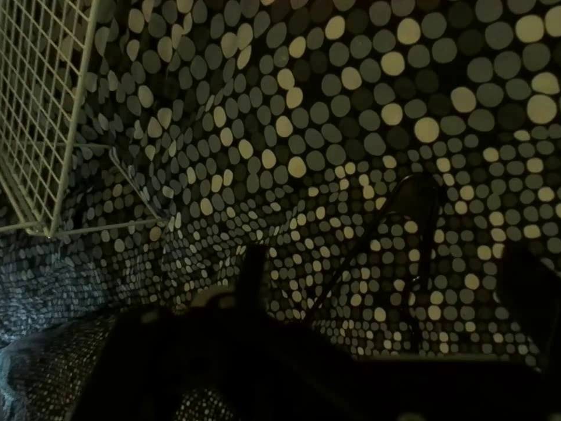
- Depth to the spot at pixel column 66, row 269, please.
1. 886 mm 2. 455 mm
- 1
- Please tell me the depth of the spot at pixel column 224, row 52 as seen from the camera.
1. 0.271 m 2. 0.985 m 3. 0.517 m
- 3
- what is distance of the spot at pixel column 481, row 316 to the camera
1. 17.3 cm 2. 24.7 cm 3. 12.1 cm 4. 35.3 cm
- 4
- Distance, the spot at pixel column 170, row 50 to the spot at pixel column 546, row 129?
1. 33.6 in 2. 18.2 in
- 2
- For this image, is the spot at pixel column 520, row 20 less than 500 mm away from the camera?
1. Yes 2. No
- 1
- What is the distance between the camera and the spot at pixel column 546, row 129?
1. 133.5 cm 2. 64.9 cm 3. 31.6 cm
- 3
